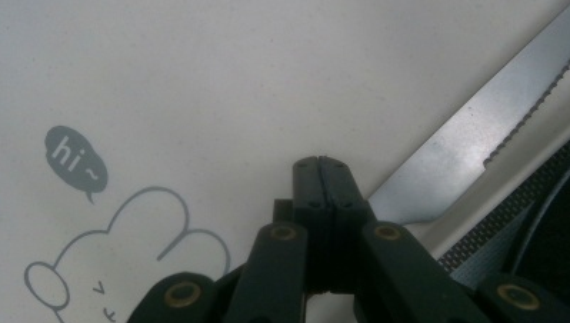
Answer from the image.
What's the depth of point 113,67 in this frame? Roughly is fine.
About 12 cm.
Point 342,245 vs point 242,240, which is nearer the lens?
Point 342,245.
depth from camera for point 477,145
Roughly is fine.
About 10 cm.
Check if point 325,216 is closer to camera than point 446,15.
Yes.
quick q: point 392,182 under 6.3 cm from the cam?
No.
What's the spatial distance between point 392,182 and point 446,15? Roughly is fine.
About 6 cm.
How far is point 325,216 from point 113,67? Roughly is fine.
About 10 cm.
